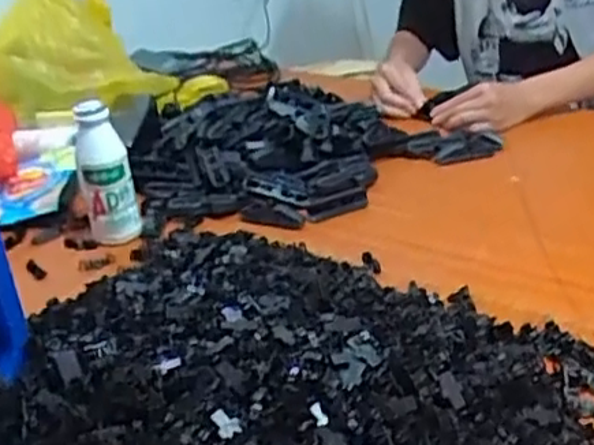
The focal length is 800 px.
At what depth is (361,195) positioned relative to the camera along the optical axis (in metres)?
0.90

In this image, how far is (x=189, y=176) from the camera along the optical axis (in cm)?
92.9

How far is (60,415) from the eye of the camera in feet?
1.64

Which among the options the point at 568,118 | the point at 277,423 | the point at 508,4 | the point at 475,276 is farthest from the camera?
the point at 508,4

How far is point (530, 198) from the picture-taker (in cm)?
87.7

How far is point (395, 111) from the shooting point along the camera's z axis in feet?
3.62

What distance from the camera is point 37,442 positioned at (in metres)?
0.49

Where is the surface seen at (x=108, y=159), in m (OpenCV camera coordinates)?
(-0.191, -0.064, 0.818)

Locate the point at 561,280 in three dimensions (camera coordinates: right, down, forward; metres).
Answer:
(0.241, 0.053, 0.723)

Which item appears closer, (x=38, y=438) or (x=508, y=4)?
(x=38, y=438)

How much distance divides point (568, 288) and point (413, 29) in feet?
2.72

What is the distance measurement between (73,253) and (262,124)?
0.28 metres

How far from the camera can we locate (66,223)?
2.996 ft

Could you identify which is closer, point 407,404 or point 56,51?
point 407,404

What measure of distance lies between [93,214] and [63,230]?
0.235 ft

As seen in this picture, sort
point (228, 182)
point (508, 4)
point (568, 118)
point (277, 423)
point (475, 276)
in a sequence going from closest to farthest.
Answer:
point (277, 423) → point (475, 276) → point (228, 182) → point (568, 118) → point (508, 4)

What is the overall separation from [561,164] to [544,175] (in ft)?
0.18

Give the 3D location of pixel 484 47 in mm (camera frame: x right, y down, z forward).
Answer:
(336, -315, 1431)

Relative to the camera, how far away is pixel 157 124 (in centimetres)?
110.8

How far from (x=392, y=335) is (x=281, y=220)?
31.9 centimetres

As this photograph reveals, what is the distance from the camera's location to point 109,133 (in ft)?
2.63

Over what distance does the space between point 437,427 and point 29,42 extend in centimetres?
86.7

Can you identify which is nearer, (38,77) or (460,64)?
(38,77)
